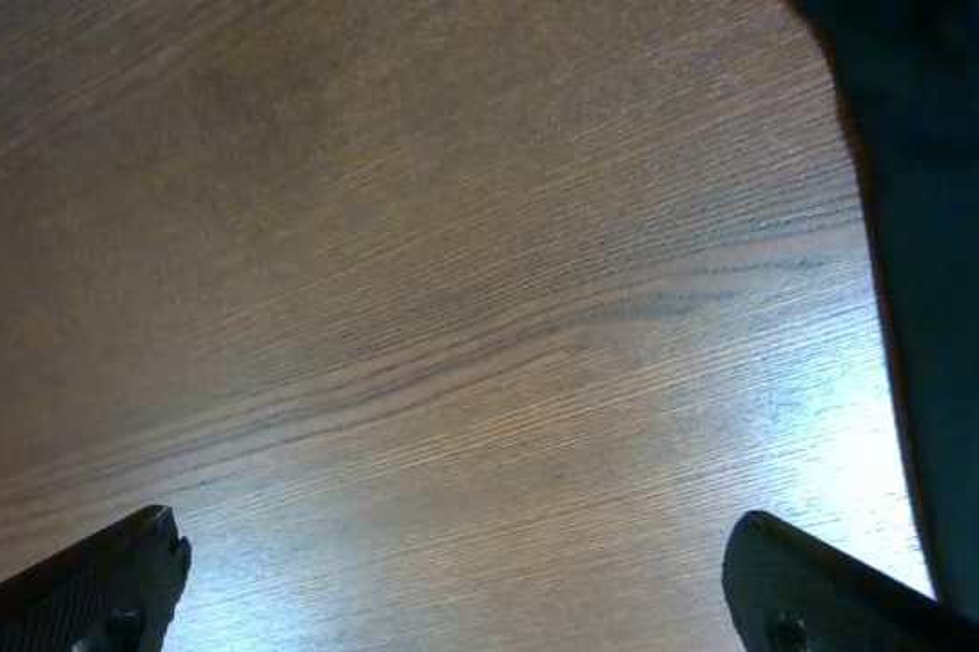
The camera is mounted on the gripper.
### fingertips—the black garment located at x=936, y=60 distance? Round it.
23cm

